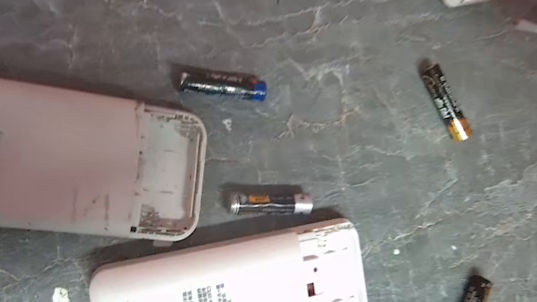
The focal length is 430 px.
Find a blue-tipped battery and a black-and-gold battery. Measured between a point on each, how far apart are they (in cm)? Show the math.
Blue-tipped battery: at (198, 80), depth ~ 20.1 cm
Black-and-gold battery: at (476, 295), depth ~ 24.0 cm
Gap in the image plane ~ 18.2 cm
Depth gap = 24.0 - 20.1 = 3.9 cm
Straight-line distance = sqrt(gap in the image plane**2 + depth gap**2) = sqrt(18.2**2 + 3.9**2) = 18.6 cm
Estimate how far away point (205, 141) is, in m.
0.201
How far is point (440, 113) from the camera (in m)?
0.248
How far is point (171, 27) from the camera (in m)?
0.208
